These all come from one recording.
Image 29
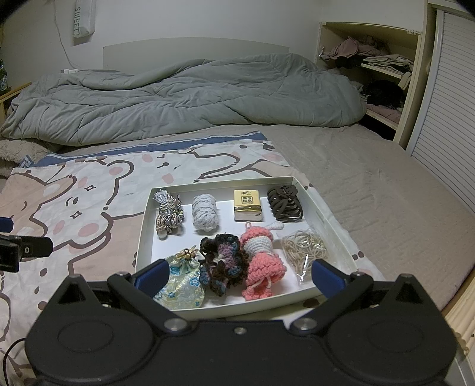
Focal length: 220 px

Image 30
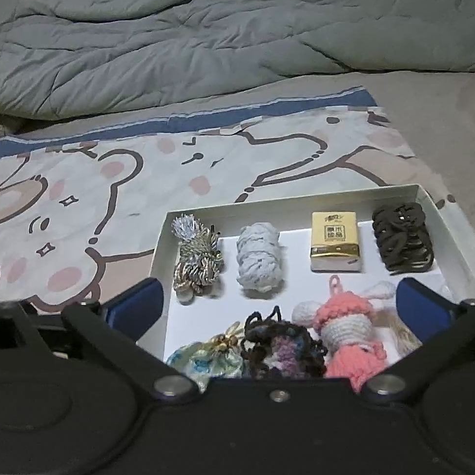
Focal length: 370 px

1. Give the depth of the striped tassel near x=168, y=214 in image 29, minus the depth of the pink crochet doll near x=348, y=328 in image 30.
0.109 m
